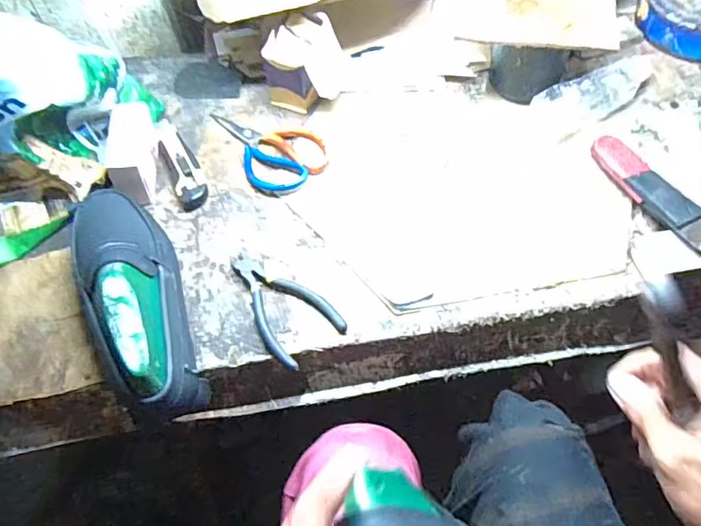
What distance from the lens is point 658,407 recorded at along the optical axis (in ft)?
1.139

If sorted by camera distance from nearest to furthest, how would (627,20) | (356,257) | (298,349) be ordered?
(298,349), (356,257), (627,20)

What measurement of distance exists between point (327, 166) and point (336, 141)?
4.0cm

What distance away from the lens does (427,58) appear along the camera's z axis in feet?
2.349

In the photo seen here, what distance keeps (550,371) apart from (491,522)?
0.379 metres

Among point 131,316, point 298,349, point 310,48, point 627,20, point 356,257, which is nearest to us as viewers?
point 131,316

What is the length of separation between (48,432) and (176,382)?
0.658ft

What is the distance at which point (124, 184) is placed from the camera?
0.587 meters

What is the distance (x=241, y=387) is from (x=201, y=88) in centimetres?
44.0

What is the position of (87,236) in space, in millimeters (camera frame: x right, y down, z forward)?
(-269, -27, 531)

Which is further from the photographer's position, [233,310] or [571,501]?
[233,310]

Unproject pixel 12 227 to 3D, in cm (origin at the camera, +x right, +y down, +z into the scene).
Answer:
(-38.2, -4.0, 58.6)

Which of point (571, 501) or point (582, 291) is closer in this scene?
point (571, 501)

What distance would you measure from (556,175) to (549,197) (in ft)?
0.118

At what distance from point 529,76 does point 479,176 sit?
15.7cm

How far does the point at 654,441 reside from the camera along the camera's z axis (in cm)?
33.1

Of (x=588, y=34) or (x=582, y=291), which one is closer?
(x=582, y=291)

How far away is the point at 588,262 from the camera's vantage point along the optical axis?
55.0cm

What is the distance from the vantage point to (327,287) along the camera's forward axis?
55.2 centimetres

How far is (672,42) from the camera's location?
70.3 cm

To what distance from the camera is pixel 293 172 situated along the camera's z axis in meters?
0.638

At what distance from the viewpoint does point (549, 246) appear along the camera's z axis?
562 millimetres

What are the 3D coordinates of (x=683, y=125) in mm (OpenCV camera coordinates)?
(412, -171, 642)
